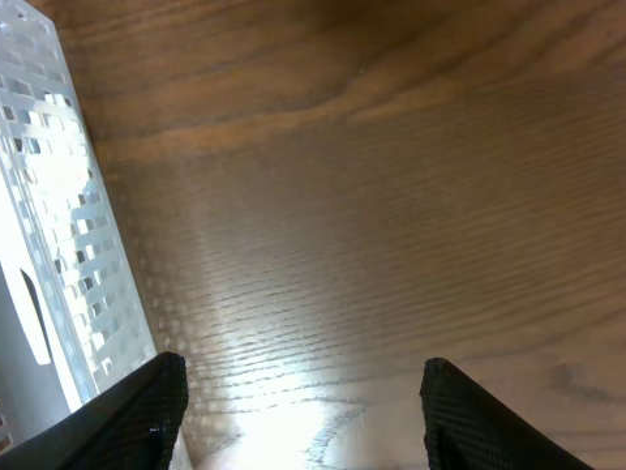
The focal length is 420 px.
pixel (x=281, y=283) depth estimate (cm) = 26.4
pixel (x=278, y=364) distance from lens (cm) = 27.3
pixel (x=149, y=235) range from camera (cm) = 25.7
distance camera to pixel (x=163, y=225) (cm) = 25.6
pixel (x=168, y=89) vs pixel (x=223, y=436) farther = pixel (x=223, y=436)
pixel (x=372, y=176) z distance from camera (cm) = 25.5
